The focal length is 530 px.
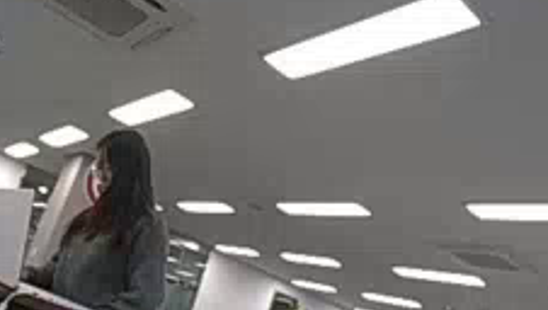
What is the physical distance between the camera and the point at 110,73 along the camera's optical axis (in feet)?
13.513

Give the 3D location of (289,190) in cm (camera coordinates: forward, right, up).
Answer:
(530.8, 13.4, -35.4)

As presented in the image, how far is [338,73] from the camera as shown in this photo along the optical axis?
3359 millimetres

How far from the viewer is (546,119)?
3.239 meters

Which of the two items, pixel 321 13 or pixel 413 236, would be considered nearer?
pixel 321 13

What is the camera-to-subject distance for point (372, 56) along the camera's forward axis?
307.3cm

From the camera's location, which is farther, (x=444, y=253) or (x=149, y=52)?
(x=444, y=253)

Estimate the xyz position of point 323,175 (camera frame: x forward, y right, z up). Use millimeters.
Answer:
(4811, 417, -190)

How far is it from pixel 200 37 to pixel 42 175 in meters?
4.553

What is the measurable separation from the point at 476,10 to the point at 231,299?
499.2 cm

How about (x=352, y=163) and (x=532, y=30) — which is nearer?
(x=532, y=30)

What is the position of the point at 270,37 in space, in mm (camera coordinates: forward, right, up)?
(3201, -37, 690)

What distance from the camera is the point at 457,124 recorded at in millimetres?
3524

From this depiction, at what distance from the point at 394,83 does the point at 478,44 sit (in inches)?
22.40

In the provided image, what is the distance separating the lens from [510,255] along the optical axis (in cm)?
524.6

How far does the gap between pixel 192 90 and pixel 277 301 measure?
145.24 inches

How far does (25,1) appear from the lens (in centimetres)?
347.6

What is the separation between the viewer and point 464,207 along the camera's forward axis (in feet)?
15.033

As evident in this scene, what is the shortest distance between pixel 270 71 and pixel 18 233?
2.519 metres

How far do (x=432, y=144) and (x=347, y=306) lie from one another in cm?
366.1

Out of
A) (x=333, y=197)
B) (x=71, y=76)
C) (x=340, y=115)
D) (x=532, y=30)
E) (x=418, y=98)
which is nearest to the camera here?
(x=532, y=30)

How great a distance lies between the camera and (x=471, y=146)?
146.48 inches

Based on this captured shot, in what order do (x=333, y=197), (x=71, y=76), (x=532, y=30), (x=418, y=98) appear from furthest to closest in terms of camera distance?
(x=333, y=197) → (x=71, y=76) → (x=418, y=98) → (x=532, y=30)
